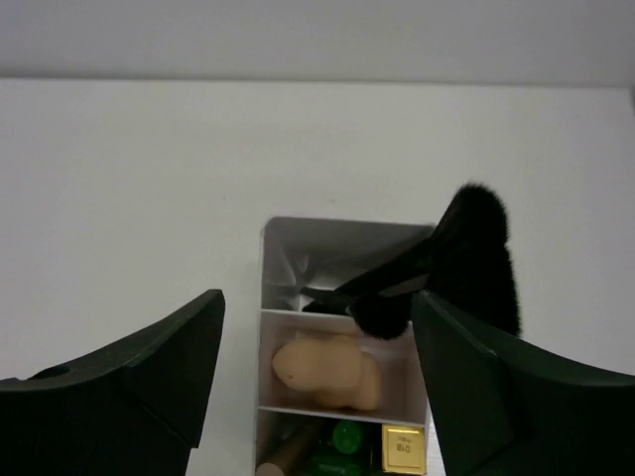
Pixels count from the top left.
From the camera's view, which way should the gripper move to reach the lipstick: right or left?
right

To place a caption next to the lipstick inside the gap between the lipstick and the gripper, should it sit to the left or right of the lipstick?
left

